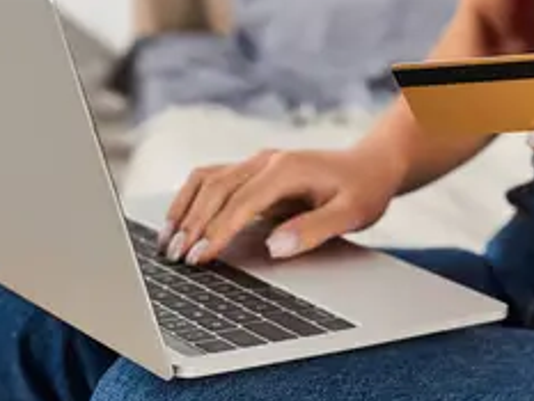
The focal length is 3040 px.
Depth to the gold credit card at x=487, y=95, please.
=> approx. 60.9 in
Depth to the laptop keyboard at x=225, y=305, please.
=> approx. 68.2 in
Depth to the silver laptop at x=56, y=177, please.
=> approx. 63.4 in
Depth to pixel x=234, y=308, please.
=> approx. 68.0 in
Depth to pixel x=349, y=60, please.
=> approx. 118.8 in
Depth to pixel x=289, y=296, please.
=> approx. 69.2 in
